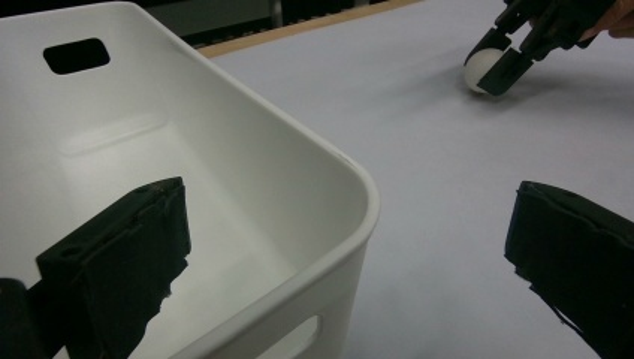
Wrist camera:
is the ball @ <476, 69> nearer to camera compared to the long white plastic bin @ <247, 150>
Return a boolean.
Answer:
false
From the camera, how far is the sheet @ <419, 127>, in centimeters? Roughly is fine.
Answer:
Its depth is about 28 cm.
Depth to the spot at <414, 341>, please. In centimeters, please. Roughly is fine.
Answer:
Looks like 15 cm.
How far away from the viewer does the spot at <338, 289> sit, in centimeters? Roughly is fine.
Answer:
It's roughly 8 cm from the lens.
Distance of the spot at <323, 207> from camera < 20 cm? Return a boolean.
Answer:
true
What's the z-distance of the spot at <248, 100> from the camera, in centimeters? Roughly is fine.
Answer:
Close to 13 cm.
